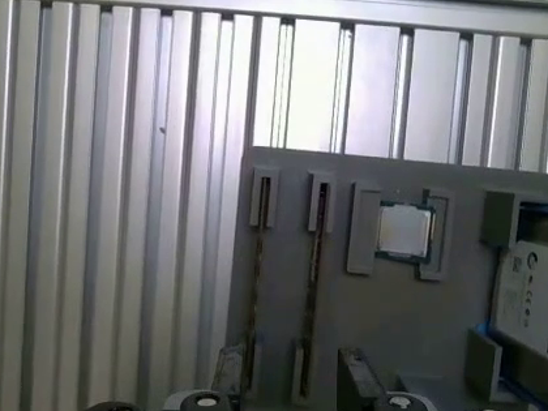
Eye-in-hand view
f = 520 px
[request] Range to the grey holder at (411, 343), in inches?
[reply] It's roughly 13.6 in from the lens.
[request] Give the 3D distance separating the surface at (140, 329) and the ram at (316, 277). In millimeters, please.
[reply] 124 mm or so.
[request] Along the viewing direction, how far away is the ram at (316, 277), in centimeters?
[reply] Around 33.9 cm.
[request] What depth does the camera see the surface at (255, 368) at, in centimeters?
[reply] 33.2 cm from the camera.
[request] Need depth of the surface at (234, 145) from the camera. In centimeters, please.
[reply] The surface at (234, 145) sits about 34.1 cm away.
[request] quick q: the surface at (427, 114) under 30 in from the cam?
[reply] Yep.
